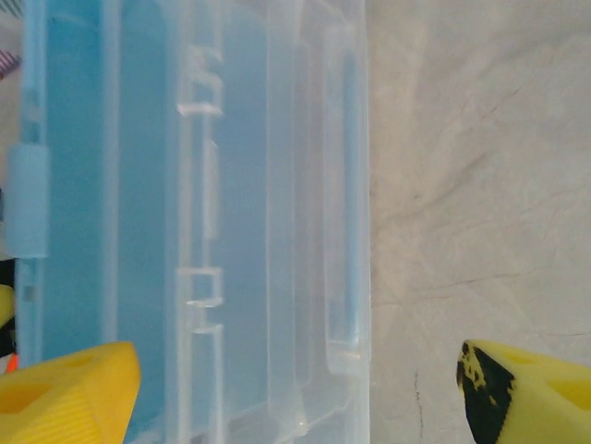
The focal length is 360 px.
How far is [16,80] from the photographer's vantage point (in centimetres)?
51.0

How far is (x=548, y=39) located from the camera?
19.6 cm

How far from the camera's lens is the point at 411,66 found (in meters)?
0.23

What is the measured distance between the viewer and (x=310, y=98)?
26.9 centimetres

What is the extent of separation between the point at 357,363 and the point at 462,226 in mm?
114

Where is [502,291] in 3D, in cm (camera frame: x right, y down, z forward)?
(12.0, 3.9, 20.4)

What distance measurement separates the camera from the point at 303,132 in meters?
0.27

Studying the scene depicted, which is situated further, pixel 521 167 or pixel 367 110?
pixel 367 110

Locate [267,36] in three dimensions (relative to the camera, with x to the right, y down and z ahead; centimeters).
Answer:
(-1.9, -14.9, 28.9)

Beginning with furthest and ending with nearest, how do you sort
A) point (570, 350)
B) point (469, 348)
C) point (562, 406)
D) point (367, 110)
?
point (367, 110), point (570, 350), point (469, 348), point (562, 406)

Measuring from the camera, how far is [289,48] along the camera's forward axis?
0.28 metres

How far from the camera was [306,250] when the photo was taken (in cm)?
26.8

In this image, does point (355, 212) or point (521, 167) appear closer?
point (521, 167)

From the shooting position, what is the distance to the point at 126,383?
0.286ft

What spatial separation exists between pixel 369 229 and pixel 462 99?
0.10 meters

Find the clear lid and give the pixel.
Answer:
(278, 231)

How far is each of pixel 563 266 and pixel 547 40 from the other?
0.12m

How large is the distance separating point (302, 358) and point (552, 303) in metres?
0.16
